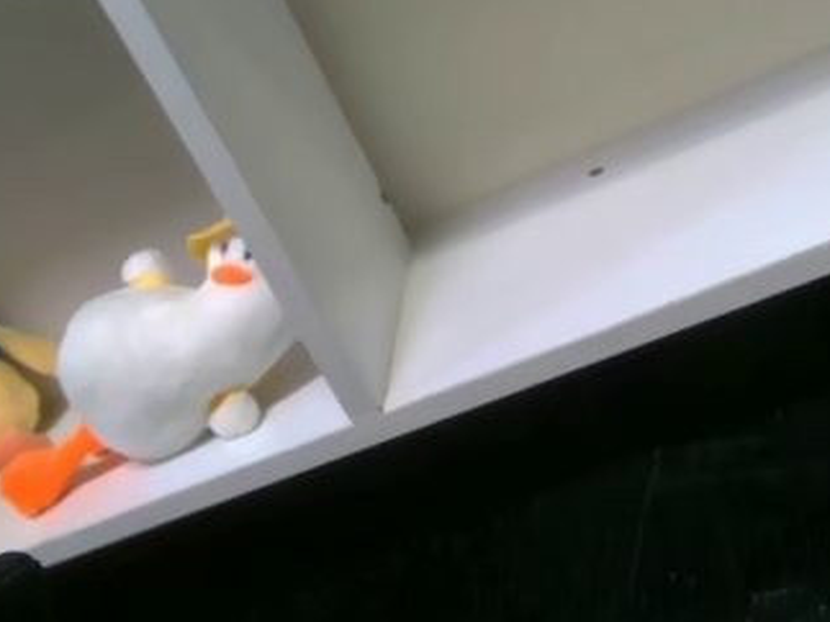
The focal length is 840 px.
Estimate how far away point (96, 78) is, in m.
0.427
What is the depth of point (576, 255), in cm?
37.1
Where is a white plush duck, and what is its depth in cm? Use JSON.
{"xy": [168, 348], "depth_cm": 34.6}
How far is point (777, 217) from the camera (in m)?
0.320
